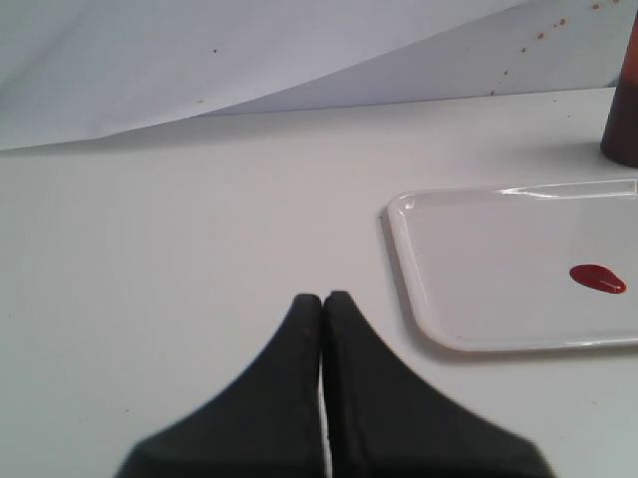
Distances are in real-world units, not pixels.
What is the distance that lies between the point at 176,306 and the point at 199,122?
0.363 m

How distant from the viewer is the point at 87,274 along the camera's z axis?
42.6 centimetres

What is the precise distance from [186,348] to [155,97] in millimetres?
377

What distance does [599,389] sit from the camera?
29.8 cm

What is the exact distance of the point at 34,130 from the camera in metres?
0.650

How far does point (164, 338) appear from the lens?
35.9 cm

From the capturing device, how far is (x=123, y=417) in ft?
1.011

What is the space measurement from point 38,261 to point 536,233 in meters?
0.442

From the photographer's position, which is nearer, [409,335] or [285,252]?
[409,335]

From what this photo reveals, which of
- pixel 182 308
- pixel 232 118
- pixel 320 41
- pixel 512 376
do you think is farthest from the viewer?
pixel 232 118

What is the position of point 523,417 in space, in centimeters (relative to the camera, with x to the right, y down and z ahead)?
(12.0, 11.7, 28.8)

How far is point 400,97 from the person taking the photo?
2.242 ft

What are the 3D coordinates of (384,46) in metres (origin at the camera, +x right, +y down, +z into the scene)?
(0.080, -0.204, 0.588)

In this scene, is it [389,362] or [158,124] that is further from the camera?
[158,124]

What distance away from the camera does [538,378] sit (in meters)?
0.308

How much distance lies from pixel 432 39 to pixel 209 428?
63.9 centimetres

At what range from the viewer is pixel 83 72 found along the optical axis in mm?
606

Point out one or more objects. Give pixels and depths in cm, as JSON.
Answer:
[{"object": "red sauce", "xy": [596, 278], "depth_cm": 37.7}, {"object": "tray", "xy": [418, 299], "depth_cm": 37.1}]
